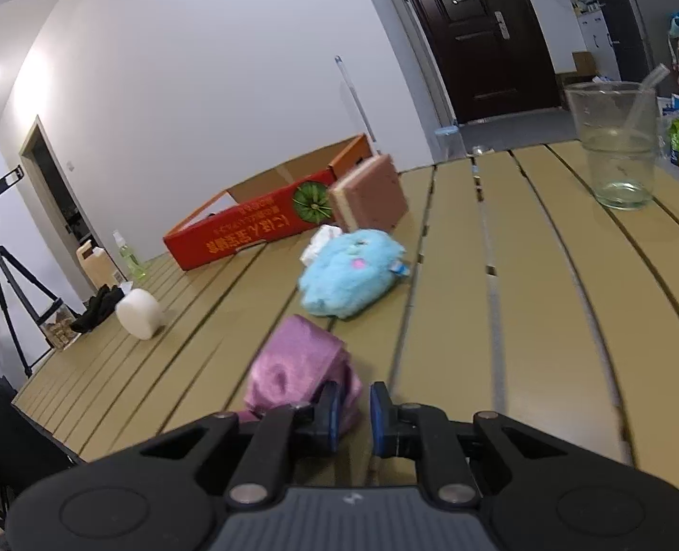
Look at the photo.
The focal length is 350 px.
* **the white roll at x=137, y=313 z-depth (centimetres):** 37.8
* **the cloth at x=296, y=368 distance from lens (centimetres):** 15.1
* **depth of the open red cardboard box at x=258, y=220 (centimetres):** 48.5
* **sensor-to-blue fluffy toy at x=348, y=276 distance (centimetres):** 25.0
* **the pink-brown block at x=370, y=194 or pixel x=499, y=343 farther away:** pink-brown block at x=370, y=194
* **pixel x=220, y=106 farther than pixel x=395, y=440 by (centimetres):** 163.3
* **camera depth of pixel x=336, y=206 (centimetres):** 32.9
